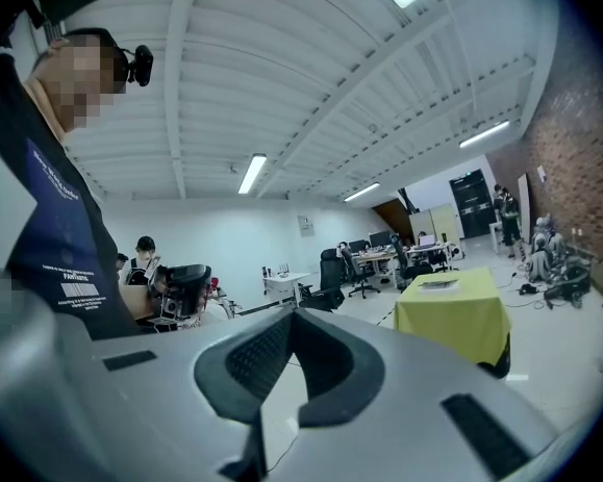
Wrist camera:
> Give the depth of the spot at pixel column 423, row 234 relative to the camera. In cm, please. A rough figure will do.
~328 cm.
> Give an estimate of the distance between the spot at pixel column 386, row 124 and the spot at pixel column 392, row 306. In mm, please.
~3023 mm.
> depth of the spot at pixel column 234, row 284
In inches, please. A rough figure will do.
~126 in.
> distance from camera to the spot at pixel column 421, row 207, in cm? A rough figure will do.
~680 cm.
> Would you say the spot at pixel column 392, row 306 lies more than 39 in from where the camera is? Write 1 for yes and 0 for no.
1
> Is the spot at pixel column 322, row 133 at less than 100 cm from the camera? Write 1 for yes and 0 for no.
0
